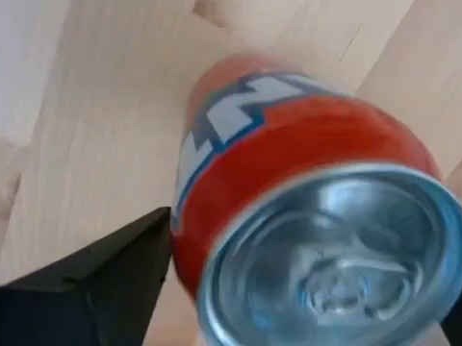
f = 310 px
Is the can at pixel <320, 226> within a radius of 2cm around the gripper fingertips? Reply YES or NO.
NO
